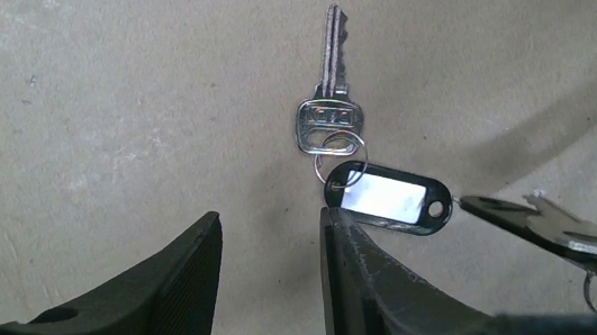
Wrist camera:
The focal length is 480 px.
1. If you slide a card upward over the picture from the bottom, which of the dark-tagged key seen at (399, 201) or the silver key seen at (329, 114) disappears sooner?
the dark-tagged key
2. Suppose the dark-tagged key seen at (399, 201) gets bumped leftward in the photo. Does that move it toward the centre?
yes
